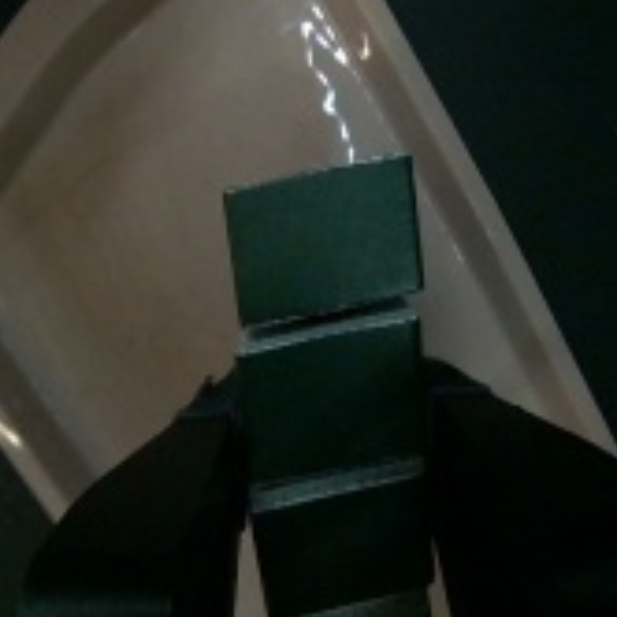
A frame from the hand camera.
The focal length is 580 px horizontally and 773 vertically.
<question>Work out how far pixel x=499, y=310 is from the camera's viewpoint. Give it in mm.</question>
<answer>Roughly 196 mm</answer>
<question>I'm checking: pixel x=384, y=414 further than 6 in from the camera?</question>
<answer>No</answer>
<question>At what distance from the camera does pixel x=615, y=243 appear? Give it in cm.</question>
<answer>Roughly 19.9 cm</answer>
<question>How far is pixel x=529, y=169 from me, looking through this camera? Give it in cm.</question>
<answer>Roughly 19.3 cm</answer>
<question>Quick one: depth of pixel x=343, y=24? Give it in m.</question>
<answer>Roughly 0.179 m</answer>
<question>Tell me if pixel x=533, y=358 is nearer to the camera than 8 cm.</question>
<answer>No</answer>
